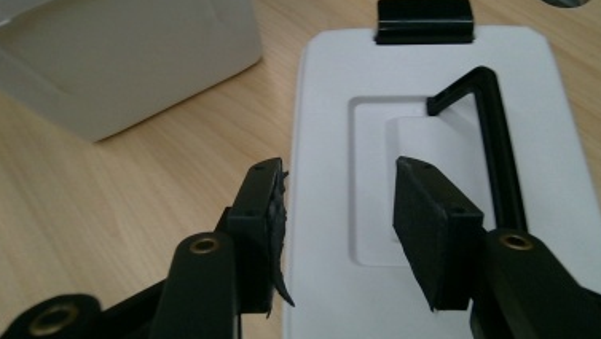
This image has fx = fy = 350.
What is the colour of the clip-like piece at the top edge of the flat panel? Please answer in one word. Black
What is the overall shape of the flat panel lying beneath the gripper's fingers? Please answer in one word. Rectangular
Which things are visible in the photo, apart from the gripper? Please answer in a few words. Flat white panel with black fittings, pale container, wooden surface
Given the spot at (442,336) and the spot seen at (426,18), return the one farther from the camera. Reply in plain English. The spot seen at (426,18) is the farther one.
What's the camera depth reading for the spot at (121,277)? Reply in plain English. Estimated at 229 mm.
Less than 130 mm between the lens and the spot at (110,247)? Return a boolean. False
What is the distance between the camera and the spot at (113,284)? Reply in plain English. Around 228 mm.
